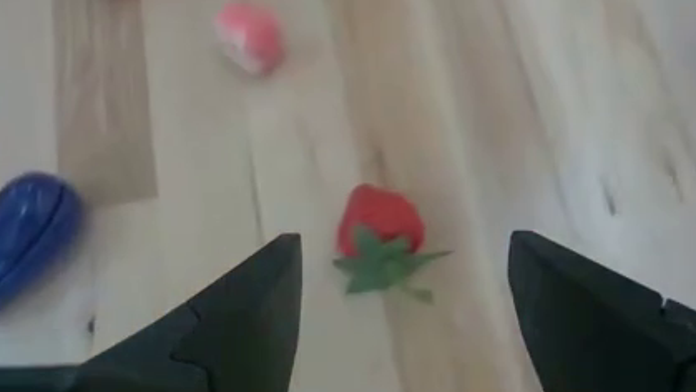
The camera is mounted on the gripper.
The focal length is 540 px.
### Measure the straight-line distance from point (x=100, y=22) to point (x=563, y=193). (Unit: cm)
22.9 cm.

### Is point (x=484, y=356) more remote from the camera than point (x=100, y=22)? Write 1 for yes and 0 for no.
0

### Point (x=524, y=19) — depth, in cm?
23.2 cm.

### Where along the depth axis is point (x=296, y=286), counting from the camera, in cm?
9.6 cm.

